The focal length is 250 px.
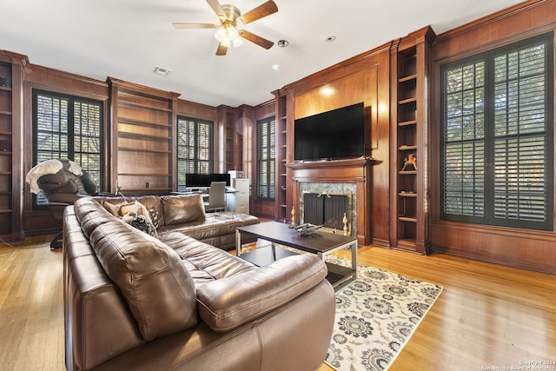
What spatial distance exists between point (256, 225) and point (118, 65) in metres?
3.70

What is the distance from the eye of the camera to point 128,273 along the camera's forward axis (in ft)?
2.40

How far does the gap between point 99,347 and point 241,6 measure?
10.5 feet

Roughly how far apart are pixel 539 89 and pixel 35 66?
7.23m

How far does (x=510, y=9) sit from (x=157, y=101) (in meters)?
6.05

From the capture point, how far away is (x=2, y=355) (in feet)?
4.75

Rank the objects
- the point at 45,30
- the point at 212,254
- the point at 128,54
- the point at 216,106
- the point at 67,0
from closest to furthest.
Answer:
the point at 212,254, the point at 67,0, the point at 45,30, the point at 128,54, the point at 216,106

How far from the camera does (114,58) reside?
395 centimetres

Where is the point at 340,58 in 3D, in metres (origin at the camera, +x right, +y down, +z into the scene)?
(1.00, -2.04, 3.99)

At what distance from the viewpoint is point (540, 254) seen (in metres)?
2.71

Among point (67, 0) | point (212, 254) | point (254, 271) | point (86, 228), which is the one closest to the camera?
point (254, 271)

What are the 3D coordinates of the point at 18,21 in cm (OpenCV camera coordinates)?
(-316, -200, 302)

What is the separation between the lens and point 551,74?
265cm

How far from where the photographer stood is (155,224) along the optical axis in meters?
3.08

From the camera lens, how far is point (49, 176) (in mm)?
3531

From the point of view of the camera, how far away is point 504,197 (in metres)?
2.94

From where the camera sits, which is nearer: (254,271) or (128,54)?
(254,271)

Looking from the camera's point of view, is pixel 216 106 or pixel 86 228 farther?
pixel 216 106

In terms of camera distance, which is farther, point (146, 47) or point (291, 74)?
point (291, 74)

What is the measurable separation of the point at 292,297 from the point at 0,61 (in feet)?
18.8

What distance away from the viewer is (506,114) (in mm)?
2902

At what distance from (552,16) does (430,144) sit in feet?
5.52

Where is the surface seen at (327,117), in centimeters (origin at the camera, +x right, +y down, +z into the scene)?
(86, -117, 427)
